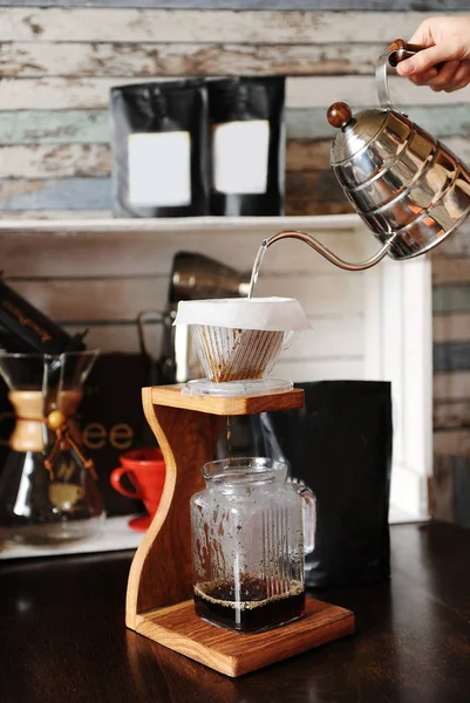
Would the glass carafe at [250, 544] go between two walls 0.6 ft apart?
A: No
B: Yes
Answer:
B
Hey, how wide's the stainless steel jug at [188, 287]?
A: 0.3 ft
B: 0.4 ft
C: 0.6 ft
Answer:
B
How wide should I open the fingers to get around the black coffee bag at [340, 475]?
A: 0.9 ft
B: 0.5 ft
Answer:
B
